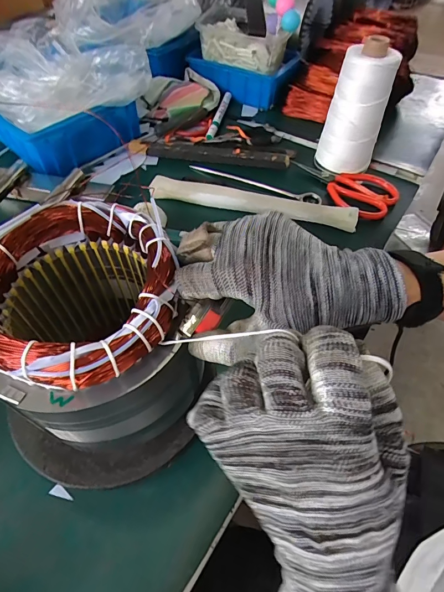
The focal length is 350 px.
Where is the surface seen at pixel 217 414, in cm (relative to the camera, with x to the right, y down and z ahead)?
(-0.2, 5.5, 16.4)

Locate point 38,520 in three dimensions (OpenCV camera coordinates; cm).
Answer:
(-15.1, 18.4, 29.1)

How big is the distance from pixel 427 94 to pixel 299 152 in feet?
1.216

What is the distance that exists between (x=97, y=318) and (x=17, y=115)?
14.12 inches

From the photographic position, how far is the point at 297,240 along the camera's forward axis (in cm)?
23.2

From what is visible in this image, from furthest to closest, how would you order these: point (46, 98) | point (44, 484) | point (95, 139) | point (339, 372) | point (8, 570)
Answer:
point (95, 139) > point (46, 98) > point (44, 484) > point (8, 570) > point (339, 372)

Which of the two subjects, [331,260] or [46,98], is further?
[46,98]

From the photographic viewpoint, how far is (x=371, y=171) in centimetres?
55.8

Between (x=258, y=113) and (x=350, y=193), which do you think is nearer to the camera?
(x=350, y=193)

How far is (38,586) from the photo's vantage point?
0.877 ft

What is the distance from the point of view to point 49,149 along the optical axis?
1.696 feet

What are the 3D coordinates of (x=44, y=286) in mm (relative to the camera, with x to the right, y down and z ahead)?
(-142, -8, 283)

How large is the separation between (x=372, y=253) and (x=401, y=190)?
0.353 m

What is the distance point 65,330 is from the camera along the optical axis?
331 millimetres

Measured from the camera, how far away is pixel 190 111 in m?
0.629

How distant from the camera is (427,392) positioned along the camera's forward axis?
1093 mm

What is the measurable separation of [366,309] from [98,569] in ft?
0.920

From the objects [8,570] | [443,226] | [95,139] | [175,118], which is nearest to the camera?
[8,570]

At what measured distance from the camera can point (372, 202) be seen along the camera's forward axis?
0.514 metres

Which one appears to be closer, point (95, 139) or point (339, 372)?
point (339, 372)

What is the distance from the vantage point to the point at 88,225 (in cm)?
26.4

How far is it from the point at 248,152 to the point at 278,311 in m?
0.417
